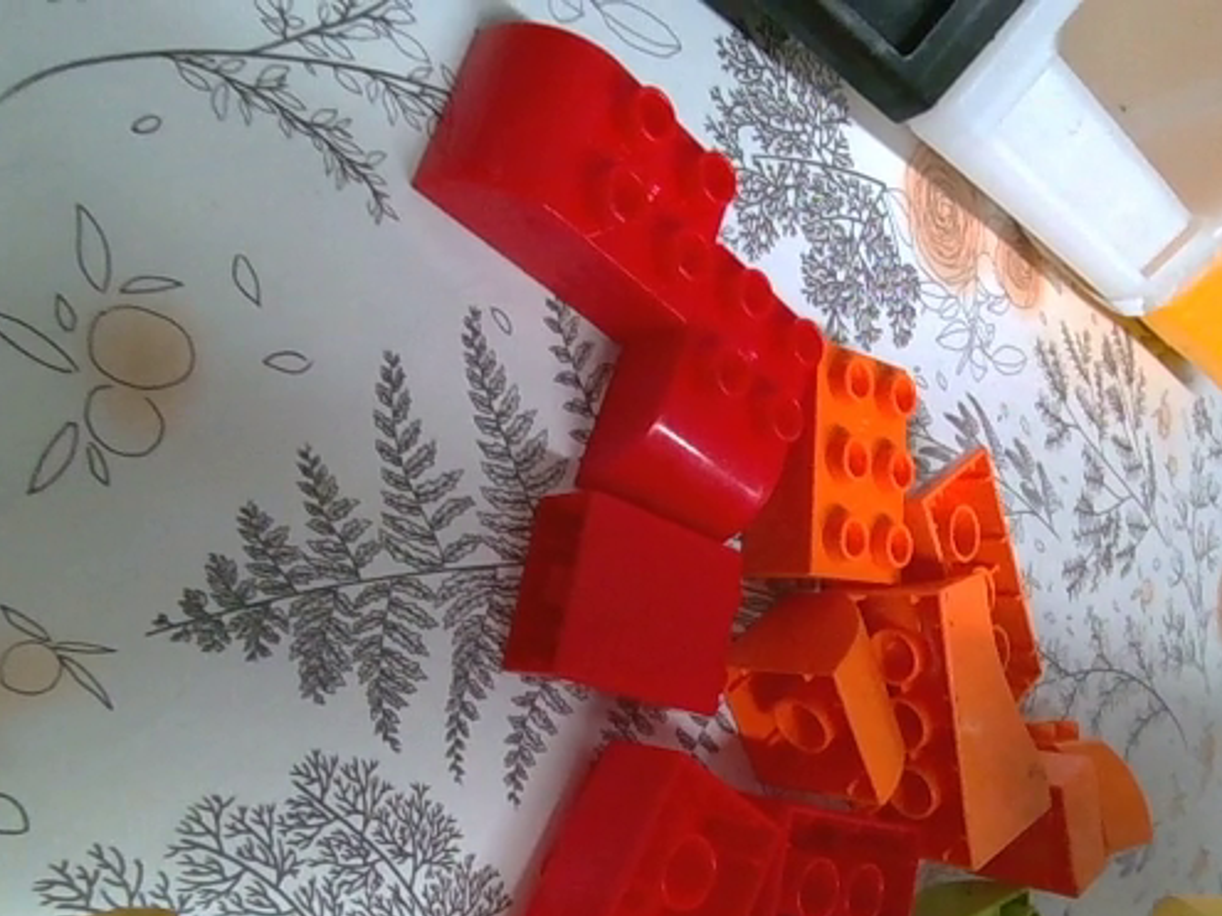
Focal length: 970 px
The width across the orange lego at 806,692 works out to 3.2cm.
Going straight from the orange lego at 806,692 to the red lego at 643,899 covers 5.3cm.
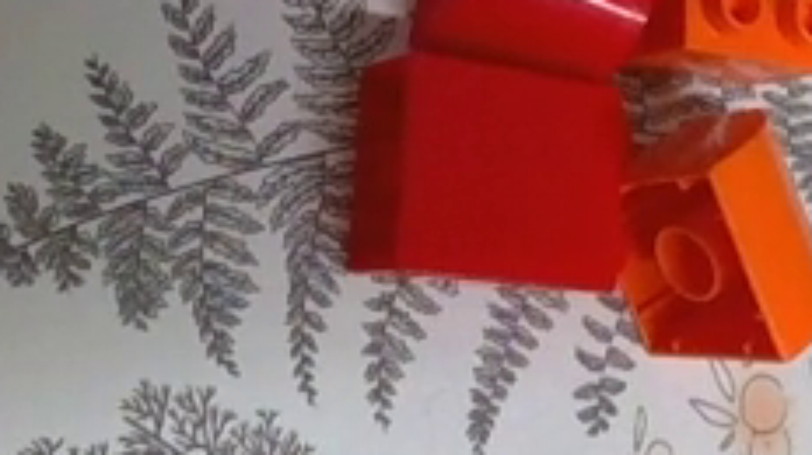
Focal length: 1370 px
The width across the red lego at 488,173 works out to 4.1cm.
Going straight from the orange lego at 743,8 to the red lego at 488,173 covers 5.4cm.
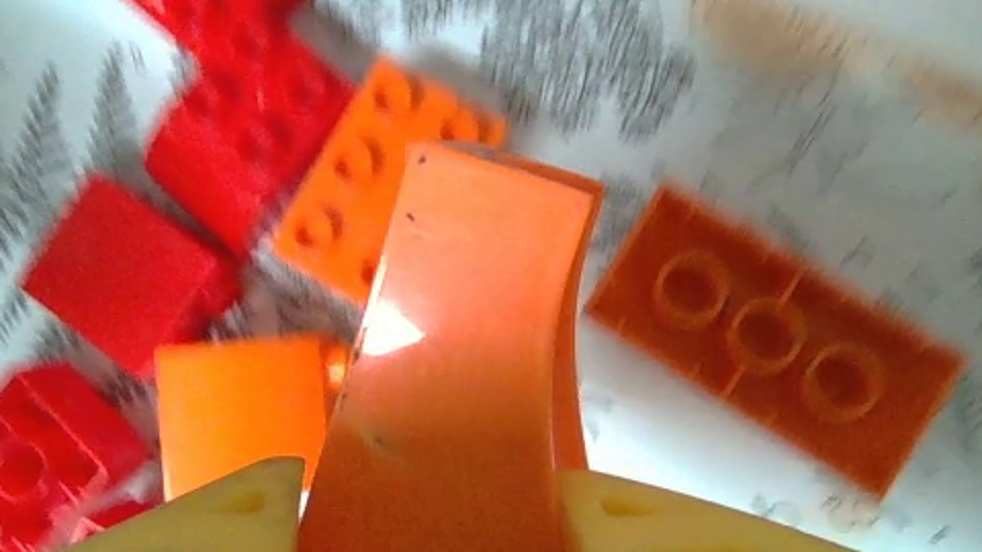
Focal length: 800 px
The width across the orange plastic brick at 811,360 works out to 3.0cm.
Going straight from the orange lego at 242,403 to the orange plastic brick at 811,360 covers 10.9cm.
